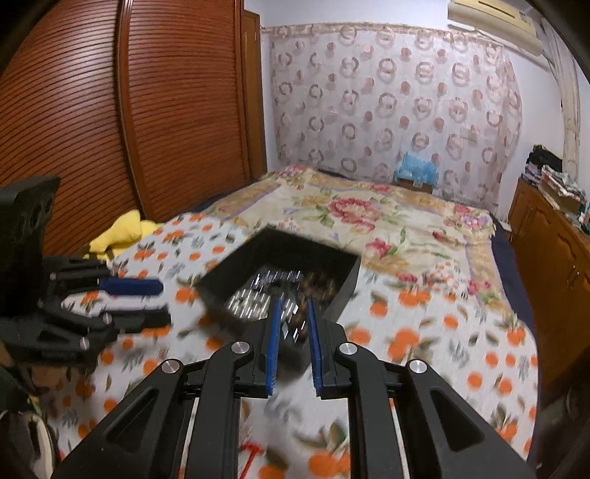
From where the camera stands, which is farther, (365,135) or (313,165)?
(313,165)

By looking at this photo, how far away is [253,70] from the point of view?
5.205 ft

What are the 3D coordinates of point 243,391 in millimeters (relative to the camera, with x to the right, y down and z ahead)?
(-17, 48, 65)

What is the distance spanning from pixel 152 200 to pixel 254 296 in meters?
0.855

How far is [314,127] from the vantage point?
75.25 inches

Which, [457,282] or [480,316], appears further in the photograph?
[457,282]

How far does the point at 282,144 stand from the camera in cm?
217.5

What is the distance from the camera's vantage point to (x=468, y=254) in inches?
29.29

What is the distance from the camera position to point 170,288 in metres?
0.283

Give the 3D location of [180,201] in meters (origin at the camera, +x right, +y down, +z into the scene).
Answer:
(-0.542, -0.224, 0.975)

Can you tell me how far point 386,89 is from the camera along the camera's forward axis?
4.666ft

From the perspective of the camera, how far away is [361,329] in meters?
0.223

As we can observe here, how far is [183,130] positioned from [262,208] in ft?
1.773

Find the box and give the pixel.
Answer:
(346, 290)

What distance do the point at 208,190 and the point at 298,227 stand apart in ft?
1.846

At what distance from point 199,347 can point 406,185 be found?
1.820m

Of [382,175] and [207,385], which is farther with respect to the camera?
[382,175]

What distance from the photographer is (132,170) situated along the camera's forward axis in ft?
2.294
